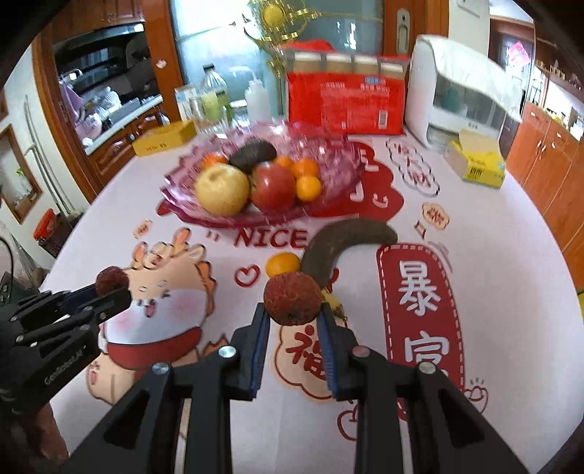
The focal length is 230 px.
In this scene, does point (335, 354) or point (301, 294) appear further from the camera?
point (301, 294)

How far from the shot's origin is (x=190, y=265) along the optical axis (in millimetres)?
259

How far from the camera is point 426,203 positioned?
309mm

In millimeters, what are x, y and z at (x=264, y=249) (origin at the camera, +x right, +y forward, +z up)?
(-34, 268, 1)

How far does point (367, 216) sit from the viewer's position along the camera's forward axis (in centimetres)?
29.5

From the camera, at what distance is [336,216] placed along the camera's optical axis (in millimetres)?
297

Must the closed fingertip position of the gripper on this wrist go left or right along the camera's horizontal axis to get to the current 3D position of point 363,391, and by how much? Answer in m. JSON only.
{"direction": "right", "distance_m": 0.023}

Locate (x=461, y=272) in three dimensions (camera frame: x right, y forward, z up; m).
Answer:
(0.220, 0.229, -0.028)

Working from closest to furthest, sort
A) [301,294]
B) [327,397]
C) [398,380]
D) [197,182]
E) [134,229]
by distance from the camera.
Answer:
[398,380], [301,294], [327,397], [197,182], [134,229]

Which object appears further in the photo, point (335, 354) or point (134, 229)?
point (134, 229)

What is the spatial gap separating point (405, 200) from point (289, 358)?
0.28 metres

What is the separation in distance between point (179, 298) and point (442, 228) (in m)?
0.37

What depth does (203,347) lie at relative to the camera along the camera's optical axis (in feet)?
0.65

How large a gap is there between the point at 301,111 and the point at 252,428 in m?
0.53

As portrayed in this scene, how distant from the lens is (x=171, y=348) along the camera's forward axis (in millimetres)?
195

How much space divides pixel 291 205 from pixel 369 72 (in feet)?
1.23

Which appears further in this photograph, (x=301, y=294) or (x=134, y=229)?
(x=134, y=229)

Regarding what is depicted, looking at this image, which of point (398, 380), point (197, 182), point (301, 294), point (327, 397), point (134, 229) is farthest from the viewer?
point (134, 229)

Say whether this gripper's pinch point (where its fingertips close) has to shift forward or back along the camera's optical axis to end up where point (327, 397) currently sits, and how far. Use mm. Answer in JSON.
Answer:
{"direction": "forward", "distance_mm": 35}

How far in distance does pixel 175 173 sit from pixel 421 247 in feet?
1.17

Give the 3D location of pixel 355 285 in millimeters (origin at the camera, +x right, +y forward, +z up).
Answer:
(67, 232, -37)

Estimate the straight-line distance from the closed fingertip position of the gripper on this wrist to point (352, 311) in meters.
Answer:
0.11

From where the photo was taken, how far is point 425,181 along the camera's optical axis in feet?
1.14

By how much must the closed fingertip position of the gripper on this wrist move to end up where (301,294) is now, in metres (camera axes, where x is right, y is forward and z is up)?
(0.003, -0.018, 0.015)

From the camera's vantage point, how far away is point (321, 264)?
0.23 m

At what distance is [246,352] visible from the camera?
82 millimetres

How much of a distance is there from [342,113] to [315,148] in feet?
0.53
